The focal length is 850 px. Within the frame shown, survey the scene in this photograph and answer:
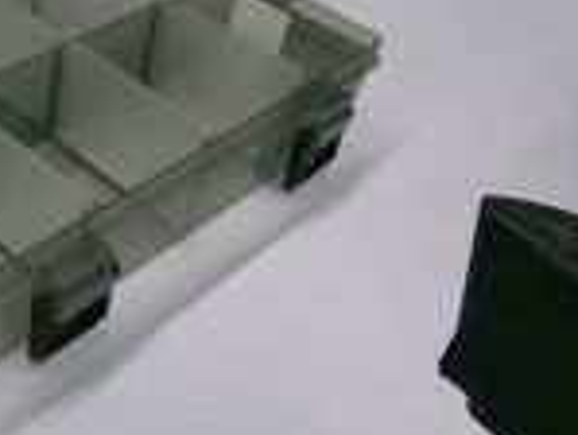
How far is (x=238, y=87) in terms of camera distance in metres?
0.30

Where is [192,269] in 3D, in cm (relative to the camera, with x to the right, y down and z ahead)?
(-3.1, 1.6, 26.5)

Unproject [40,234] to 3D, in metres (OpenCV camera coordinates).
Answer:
(-0.070, 0.005, 0.230)

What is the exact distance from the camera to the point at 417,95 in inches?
14.85

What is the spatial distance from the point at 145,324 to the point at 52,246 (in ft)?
0.17

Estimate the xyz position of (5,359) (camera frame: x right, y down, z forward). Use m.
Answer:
(-0.076, 0.039, 0.218)

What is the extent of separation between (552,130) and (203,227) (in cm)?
17.1

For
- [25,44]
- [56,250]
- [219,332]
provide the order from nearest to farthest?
[56,250] → [219,332] → [25,44]

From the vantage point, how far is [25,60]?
25.3 cm

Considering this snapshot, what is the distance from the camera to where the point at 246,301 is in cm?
26.1

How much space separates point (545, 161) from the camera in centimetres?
36.4

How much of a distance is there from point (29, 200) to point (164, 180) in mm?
38

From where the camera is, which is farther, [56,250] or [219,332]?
[219,332]

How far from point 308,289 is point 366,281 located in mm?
21

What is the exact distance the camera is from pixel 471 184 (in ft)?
1.11

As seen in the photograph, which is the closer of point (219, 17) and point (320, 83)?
point (320, 83)

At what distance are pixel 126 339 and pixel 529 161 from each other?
0.19 metres

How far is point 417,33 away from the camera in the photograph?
1.373 ft

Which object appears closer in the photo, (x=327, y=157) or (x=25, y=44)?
(x=25, y=44)

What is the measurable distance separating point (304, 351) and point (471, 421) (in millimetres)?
48

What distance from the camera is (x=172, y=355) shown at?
237 mm

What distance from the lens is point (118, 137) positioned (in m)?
0.27

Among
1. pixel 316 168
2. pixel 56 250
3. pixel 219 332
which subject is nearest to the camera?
pixel 56 250
